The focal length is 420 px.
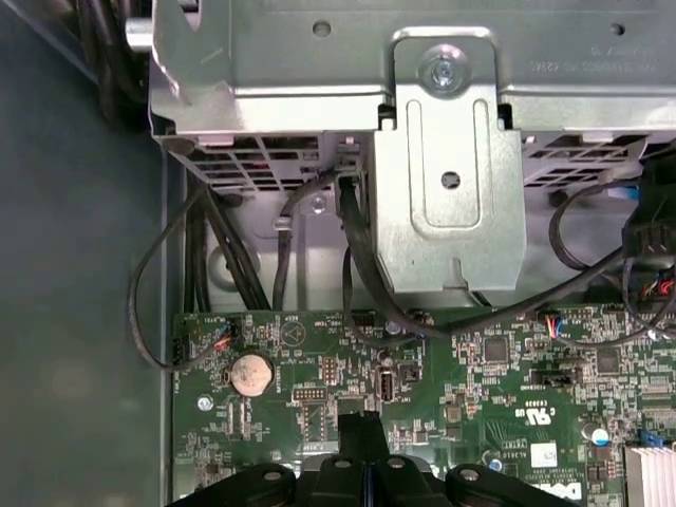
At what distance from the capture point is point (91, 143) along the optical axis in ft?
0.48

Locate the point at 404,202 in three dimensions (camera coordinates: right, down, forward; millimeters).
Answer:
(22, -18, 134)

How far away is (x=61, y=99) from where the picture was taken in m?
0.13

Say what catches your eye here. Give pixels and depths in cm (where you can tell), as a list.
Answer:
- loose black cables [133, 297]
- coin cell battery [251, 373]: 20.3 cm
- metal drive bracket [444, 180]: 13.7 cm

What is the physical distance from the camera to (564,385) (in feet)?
0.67

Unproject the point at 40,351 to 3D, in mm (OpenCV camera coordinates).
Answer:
(-85, 27, 119)

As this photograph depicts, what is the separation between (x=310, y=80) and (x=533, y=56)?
7.5 centimetres

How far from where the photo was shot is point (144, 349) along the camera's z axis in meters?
0.17

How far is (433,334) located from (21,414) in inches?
5.79

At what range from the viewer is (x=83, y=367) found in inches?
5.47

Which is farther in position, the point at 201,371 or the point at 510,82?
the point at 201,371

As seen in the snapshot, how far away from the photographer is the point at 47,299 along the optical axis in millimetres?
122

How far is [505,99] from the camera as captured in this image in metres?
0.14

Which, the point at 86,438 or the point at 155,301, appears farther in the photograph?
the point at 155,301

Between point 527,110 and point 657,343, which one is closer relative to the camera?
point 527,110

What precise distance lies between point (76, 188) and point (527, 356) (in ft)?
0.69

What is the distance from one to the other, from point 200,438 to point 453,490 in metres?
0.15

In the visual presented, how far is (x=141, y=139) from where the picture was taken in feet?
0.60
